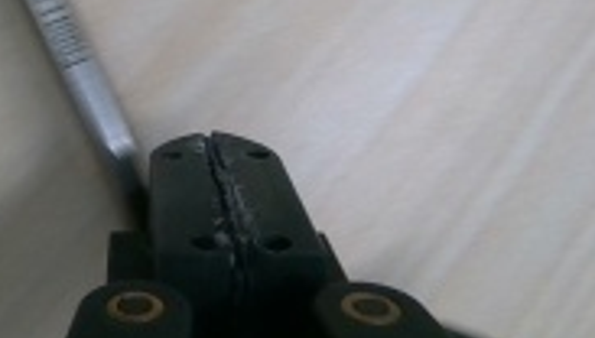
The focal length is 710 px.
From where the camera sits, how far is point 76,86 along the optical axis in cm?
11.1

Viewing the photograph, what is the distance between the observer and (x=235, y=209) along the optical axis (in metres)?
0.087

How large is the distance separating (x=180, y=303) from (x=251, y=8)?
0.069m

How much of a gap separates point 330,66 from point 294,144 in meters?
0.016

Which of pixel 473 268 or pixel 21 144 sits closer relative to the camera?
pixel 21 144

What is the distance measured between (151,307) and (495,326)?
90mm

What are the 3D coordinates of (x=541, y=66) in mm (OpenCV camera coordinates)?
(47, -20, 152)

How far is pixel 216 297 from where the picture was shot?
7.9cm

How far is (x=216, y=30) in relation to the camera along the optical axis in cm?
12.3

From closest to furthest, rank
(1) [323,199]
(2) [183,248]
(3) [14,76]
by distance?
1. (2) [183,248]
2. (3) [14,76]
3. (1) [323,199]

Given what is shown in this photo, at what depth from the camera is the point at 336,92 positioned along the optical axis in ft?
0.435

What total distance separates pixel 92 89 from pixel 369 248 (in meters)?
0.058

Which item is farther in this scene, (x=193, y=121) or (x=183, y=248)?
(x=193, y=121)

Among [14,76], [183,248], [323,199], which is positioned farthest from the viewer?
[323,199]

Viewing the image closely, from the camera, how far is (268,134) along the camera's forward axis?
4.98 inches

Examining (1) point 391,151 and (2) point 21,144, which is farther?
(1) point 391,151

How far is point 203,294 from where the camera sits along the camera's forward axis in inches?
3.09

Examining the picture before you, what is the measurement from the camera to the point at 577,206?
154 mm

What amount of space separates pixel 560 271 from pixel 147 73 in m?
0.091

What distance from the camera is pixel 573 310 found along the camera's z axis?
15.3cm

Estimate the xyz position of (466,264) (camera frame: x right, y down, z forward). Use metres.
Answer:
(0.031, 0.018, 0.143)

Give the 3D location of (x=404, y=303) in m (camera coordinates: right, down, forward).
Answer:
(0.011, 0.014, 0.077)
